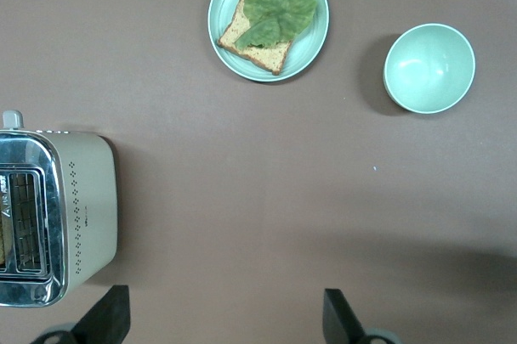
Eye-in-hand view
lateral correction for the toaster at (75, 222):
Left.
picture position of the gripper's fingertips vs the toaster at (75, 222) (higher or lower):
Lower.
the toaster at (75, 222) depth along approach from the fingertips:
12 in.
